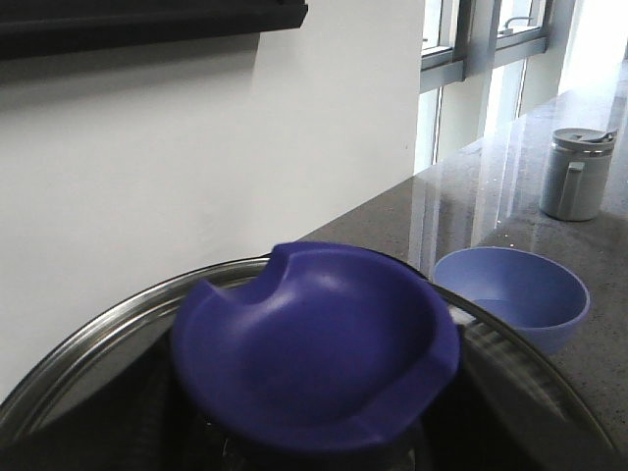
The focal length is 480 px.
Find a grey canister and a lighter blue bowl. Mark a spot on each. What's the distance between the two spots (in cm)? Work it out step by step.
Grey canister: at (576, 174), depth: about 70.0 cm
Lighter blue bowl: at (531, 291), depth: about 53.6 cm
Difference across the image: about 19.8 cm
Depth difference = 70.0 - 53.6 = 16.4 cm
Total distance = sqrt(difference across the image^2 + depth difference^2) = sqrt(19.8^2 + 16.4^2) = 25.7 cm
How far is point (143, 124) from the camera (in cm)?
47.3
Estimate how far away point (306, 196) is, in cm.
69.6
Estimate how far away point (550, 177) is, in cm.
74.2
